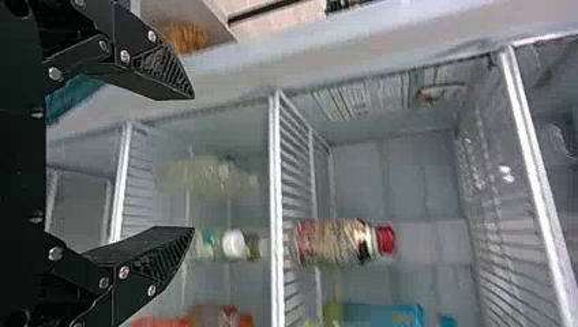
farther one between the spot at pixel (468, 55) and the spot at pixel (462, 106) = the spot at pixel (462, 106)
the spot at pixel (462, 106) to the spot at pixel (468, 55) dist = 181 mm
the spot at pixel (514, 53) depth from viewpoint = 320 mm
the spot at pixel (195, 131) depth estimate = 587 mm
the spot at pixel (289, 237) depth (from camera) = 398 mm
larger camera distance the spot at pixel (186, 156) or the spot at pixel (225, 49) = the spot at pixel (186, 156)
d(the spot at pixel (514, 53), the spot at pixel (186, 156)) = 590 mm
